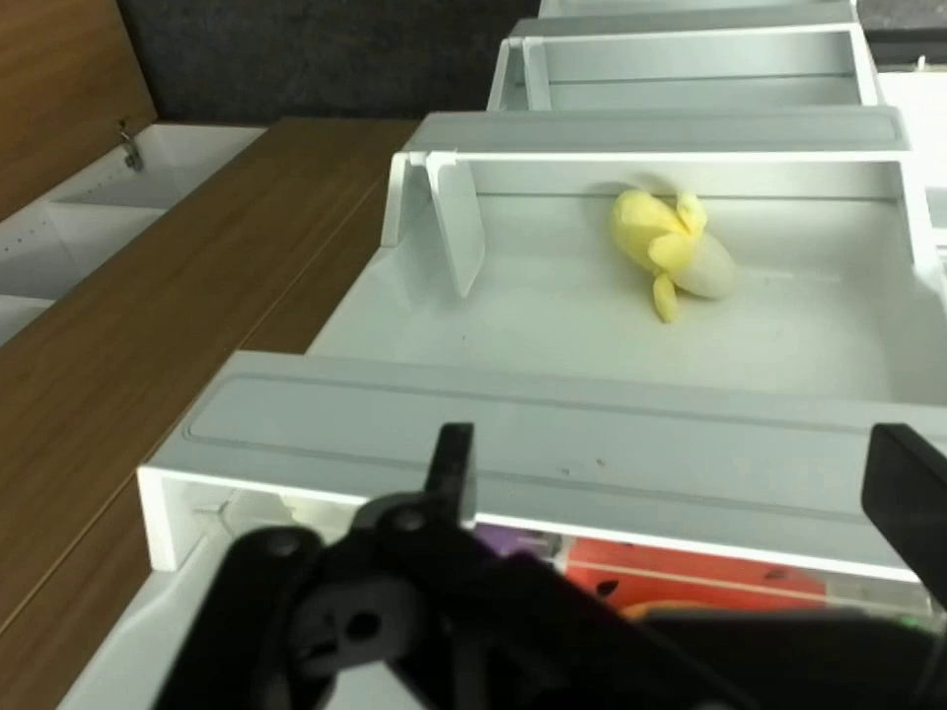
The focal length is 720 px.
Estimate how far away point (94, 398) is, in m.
0.94
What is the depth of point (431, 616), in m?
0.10
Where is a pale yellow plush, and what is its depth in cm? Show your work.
Pixel: (662, 235)
Edges: (639, 189), (699, 295)
Apparent size = √((699 − 639)² + (295 − 189)²) = 122 px
Physical size ≈ 10.9 cm
Depth = focal length × physical size / apparent size = 720 × 10.9 / 122 = 64.3 cm
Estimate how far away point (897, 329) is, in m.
0.56
